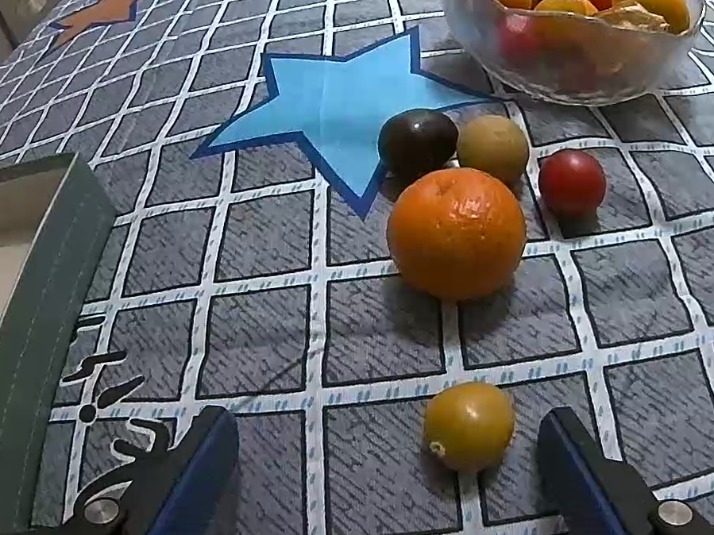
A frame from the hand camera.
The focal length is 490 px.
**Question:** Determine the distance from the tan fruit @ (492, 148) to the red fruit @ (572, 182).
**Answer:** 28 mm

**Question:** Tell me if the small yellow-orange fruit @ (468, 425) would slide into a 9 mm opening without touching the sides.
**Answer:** no

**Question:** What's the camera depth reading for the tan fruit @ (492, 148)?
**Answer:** 155 mm

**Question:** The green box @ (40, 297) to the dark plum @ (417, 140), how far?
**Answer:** 140 mm

